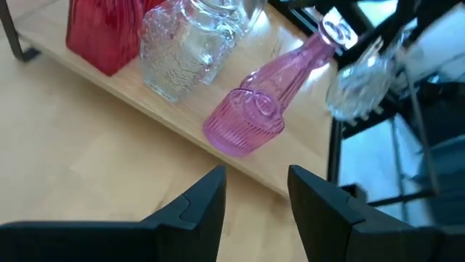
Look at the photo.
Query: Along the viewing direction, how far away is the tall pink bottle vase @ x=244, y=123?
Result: 23.1 cm.
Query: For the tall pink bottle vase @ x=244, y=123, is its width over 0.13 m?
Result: No
